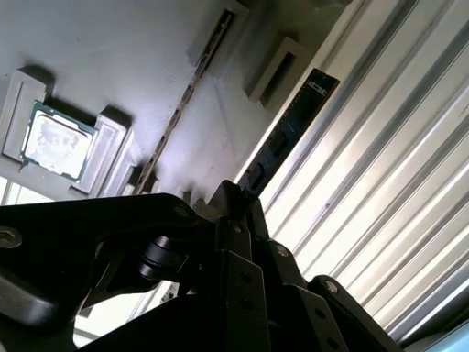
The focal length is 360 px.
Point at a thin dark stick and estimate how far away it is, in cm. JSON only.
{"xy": [293, 124], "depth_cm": 13.5}
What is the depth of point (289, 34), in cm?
19.5
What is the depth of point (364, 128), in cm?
22.5
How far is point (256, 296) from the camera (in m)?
0.085
